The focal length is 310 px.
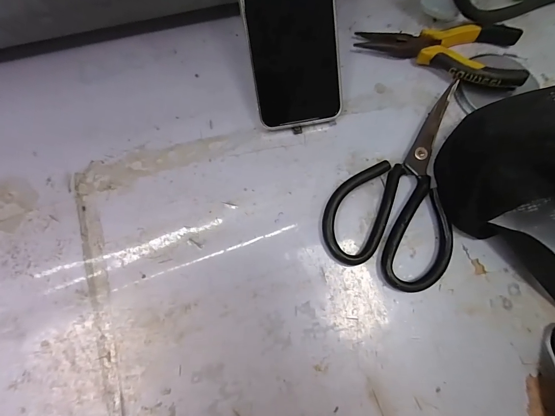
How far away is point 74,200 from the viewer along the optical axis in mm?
260

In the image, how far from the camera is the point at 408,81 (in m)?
0.306

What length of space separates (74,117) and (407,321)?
337mm

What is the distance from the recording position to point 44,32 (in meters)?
0.273

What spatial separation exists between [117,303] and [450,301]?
263mm

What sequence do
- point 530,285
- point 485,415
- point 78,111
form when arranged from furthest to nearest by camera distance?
point 78,111
point 530,285
point 485,415

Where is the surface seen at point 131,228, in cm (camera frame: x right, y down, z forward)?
(-12.1, 1.7, 25.5)

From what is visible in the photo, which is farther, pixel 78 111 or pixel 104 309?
pixel 78 111

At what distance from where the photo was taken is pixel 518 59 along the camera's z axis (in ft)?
1.034

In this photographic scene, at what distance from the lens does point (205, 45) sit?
1.002ft

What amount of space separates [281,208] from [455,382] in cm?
18.7

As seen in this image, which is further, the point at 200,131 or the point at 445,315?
the point at 200,131

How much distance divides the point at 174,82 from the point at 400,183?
0.232 meters

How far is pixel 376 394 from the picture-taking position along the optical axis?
8.93 inches

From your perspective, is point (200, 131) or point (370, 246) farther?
point (200, 131)

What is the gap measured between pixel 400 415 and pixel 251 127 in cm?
26.0

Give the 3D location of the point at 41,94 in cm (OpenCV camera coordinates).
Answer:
(-22.0, -10.6, 28.6)

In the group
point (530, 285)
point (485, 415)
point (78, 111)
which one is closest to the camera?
point (485, 415)

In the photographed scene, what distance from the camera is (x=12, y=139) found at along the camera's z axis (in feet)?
0.890

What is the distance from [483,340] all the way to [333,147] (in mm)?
197

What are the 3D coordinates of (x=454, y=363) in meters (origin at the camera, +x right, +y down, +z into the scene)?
(0.134, 0.118, 0.234)

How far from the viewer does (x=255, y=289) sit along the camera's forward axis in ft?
0.804

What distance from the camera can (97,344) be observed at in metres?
0.231
